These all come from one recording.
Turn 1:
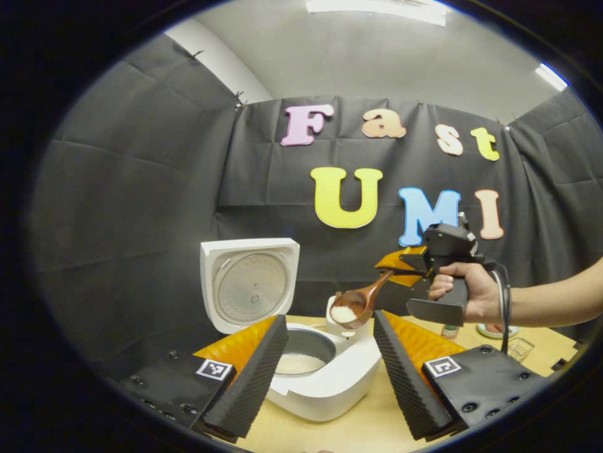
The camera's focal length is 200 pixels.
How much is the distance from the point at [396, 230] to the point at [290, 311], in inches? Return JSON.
{"estimate_in": 28.0}

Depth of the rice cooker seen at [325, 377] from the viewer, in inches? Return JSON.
{"estimate_in": 9.9}

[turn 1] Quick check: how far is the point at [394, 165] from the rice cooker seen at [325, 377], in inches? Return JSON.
{"estimate_in": 40.5}

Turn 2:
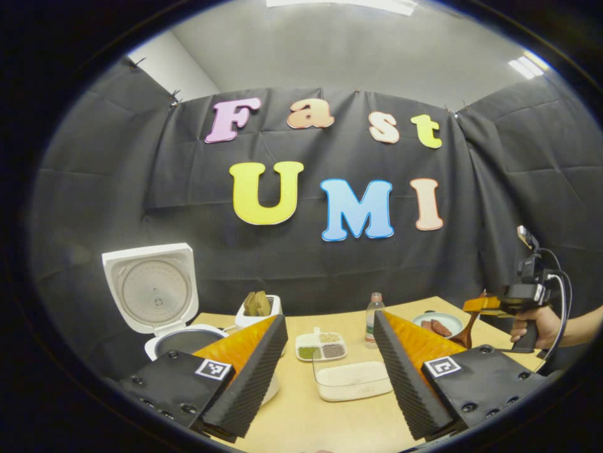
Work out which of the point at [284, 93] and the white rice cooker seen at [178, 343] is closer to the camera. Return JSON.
{"estimate": "white rice cooker seen at [178, 343]"}

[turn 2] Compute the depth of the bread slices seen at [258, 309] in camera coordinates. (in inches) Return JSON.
{"estimate_in": 23.3}

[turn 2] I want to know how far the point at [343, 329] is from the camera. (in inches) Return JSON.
{"estimate_in": 27.1}

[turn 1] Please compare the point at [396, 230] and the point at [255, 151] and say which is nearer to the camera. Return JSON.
{"estimate": "point at [396, 230]"}

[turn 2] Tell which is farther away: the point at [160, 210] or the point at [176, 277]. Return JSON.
{"estimate": "point at [160, 210]"}

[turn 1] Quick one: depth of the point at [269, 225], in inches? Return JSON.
{"estimate_in": 38.6}

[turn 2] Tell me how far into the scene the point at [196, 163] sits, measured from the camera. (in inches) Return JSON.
{"estimate_in": 35.3}

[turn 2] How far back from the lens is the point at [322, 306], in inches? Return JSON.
{"estimate_in": 36.1}

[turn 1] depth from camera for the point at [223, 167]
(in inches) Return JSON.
{"estimate_in": 40.7}

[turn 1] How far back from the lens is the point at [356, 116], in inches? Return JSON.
{"estimate_in": 38.1}

